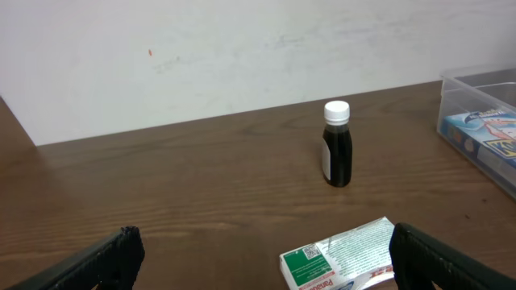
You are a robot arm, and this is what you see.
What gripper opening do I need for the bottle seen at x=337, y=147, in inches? around 1.4 in
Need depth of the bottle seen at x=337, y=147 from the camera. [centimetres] around 32.9 cm
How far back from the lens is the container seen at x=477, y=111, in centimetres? around 33.0 cm
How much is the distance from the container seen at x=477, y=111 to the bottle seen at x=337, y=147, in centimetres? around 18.6 cm
